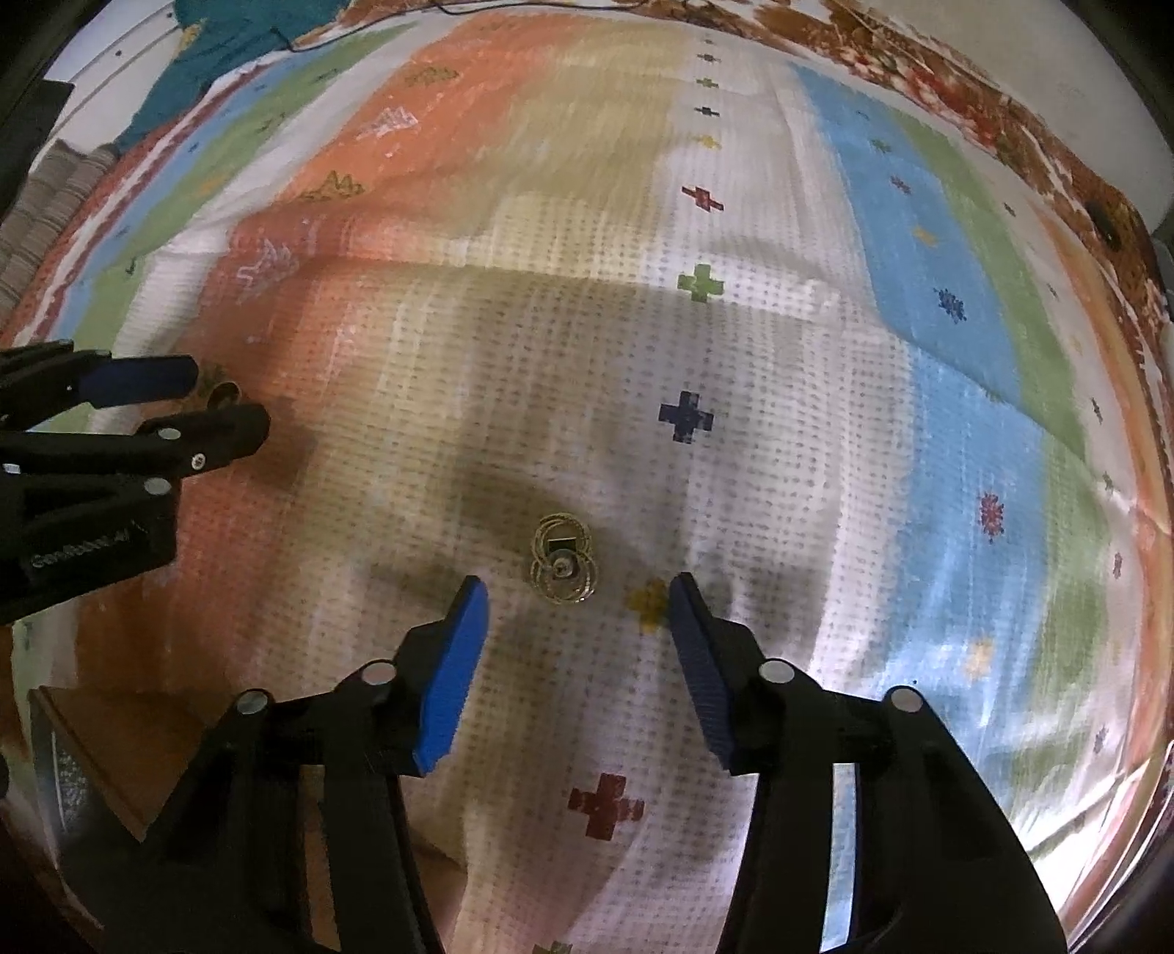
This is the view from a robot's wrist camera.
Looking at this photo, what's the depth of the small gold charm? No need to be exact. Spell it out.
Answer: twelve centimetres
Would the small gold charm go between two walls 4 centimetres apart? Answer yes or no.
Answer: yes
